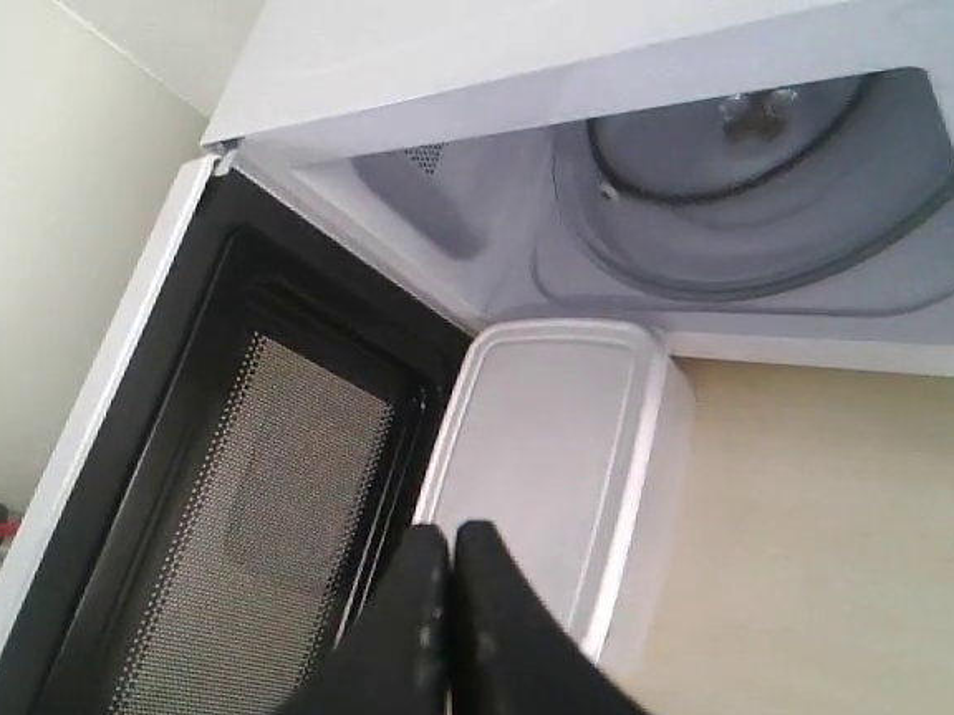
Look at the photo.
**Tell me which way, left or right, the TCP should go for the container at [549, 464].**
right

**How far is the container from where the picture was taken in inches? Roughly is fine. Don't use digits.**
seventeen inches

